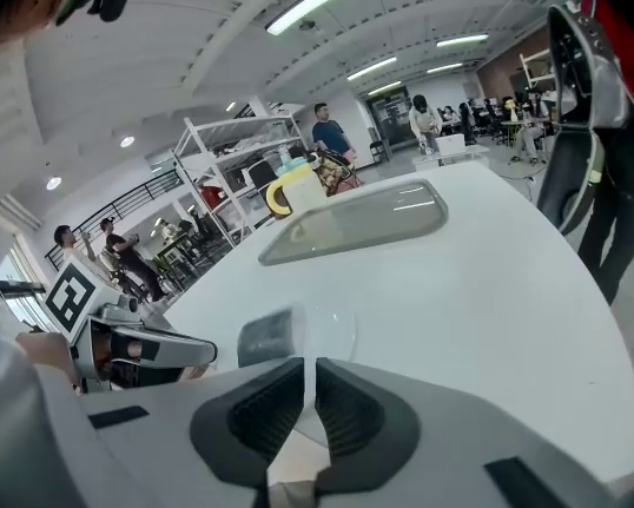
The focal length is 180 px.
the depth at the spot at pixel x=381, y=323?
about 14.2 centimetres
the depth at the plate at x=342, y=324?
about 15.7 centimetres
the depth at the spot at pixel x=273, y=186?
about 54.0 centimetres
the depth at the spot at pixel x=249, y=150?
about 198.9 centimetres
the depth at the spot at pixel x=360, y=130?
about 461.7 centimetres
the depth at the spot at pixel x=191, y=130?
about 142.1 centimetres
